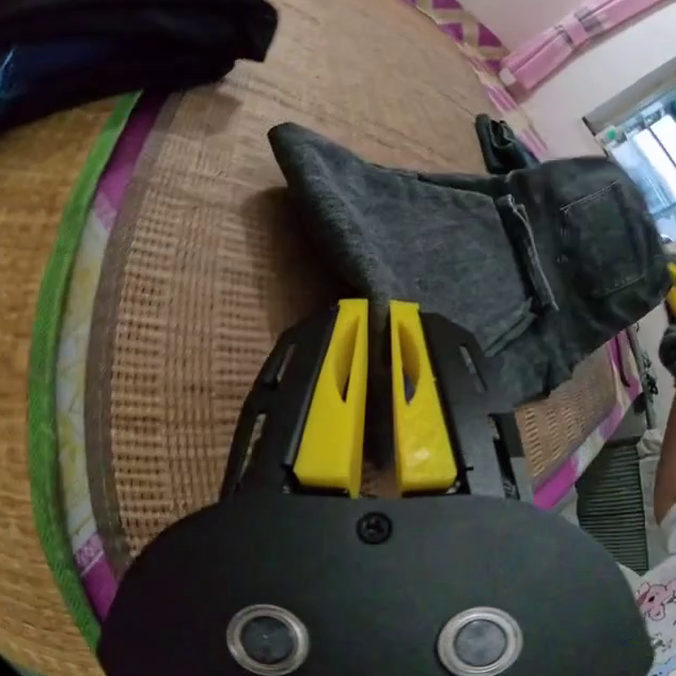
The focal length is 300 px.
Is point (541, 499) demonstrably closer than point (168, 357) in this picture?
No

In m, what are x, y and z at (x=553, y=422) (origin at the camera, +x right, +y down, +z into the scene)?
(0.298, 0.131, 0.351)

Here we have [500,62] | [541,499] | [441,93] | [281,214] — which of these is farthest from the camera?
[500,62]

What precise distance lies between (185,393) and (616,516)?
5.219 ft

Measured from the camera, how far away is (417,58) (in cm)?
52.3

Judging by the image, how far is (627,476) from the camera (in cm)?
81.6

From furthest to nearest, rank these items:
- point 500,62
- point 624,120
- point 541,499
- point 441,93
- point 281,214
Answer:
point 500,62, point 624,120, point 441,93, point 541,499, point 281,214

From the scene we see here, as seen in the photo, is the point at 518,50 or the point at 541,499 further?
the point at 518,50

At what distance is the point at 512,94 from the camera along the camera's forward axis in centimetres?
122.1

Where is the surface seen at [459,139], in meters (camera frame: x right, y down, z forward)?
(0.220, -0.369, 0.451)

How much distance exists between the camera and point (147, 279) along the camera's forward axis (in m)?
0.164

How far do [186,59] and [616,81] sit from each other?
75.11 inches

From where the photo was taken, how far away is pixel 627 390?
0.630 meters

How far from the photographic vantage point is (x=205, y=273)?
184mm

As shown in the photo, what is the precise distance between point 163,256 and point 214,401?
9.3cm

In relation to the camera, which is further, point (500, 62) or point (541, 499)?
point (500, 62)

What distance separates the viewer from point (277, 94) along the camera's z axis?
0.253 m

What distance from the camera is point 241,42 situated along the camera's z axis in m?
0.175

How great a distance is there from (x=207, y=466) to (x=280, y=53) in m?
0.441

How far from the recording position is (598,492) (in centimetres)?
90.1

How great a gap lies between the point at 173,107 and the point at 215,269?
0.158 meters

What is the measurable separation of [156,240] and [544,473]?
469 mm

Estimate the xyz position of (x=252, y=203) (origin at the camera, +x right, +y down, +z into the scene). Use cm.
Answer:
(-6.8, -10.0, 21.3)
